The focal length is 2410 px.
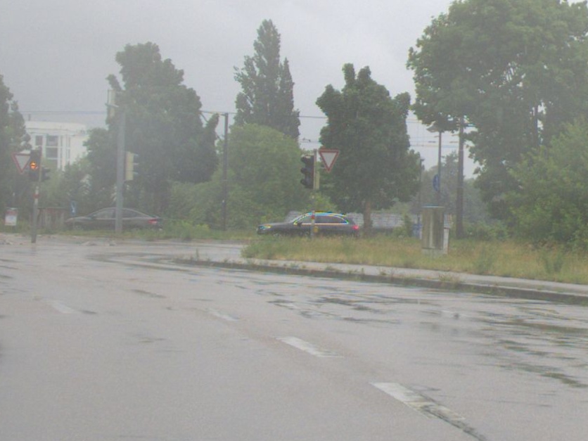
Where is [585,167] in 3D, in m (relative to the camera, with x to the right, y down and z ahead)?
(8.96, -1.60, 73.79)

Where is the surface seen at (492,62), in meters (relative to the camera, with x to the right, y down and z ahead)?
(6.55, -5.19, 79.42)

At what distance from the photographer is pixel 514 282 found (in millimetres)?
47335

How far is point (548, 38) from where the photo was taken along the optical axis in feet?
258

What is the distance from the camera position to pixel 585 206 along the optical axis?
240ft

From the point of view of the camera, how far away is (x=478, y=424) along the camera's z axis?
16.8 metres

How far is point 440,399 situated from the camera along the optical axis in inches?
752

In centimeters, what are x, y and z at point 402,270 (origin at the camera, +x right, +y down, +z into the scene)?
(246, 113, 5470)

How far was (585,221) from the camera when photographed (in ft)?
237

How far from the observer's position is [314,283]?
5335cm

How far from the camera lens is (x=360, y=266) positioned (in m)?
57.7

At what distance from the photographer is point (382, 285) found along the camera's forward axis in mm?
48536
